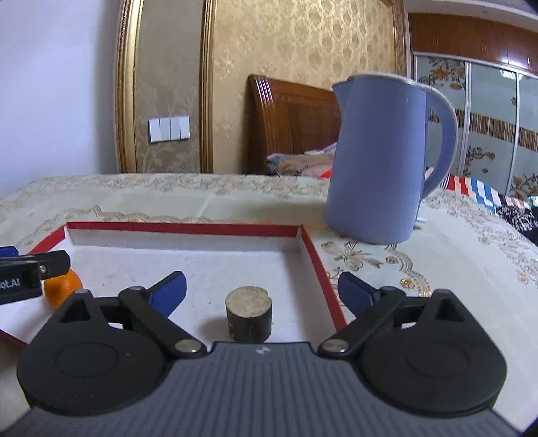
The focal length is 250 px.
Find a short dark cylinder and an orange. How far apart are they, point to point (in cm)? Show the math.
Short dark cylinder: at (248, 317), depth ≈ 15.6 cm
Orange: at (62, 291), depth ≈ 16.6 cm
Gap in the image plane ≈ 17.3 cm
Depth gap = 16.6 - 15.6 = 1.0 cm
Straight-line distance = √(gap in the image plane² + depth gap²) = √(17.3² + 1.0²) = 17.3 cm
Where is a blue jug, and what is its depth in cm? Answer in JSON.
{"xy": [380, 161], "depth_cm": 29.7}
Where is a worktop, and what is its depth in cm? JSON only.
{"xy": [437, 262], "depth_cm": 27.0}
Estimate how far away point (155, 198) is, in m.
0.449
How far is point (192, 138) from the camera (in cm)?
100.1
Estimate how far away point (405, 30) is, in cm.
204.5
